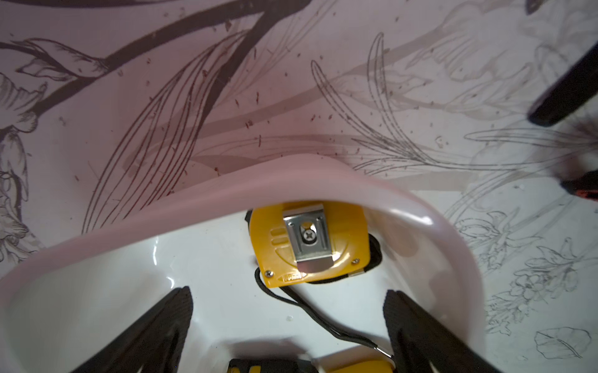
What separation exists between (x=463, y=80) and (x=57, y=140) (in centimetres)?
20.8

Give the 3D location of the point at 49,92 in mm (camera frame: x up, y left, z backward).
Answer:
(43, 120, -105)

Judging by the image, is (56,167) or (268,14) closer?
(268,14)

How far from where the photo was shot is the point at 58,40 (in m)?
0.10

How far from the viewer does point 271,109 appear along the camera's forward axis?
0.10 metres

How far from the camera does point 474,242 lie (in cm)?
12.8

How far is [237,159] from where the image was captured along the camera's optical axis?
0.373 feet

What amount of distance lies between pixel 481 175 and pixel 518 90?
0.04m

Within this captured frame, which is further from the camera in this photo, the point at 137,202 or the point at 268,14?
the point at 137,202

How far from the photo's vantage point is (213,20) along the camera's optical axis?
0.09 m

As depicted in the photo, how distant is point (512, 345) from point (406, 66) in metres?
0.21

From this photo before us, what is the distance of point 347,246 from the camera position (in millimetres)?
99

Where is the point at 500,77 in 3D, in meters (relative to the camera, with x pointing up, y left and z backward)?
(0.045, -0.096, -0.095)

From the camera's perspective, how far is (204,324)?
0.524 ft

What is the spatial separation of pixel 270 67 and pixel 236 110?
25mm

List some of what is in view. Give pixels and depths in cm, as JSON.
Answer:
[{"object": "yellow tape measure", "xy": [310, 242], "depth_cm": 9.7}]

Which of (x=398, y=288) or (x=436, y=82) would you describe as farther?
(x=398, y=288)

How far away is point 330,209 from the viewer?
93 mm
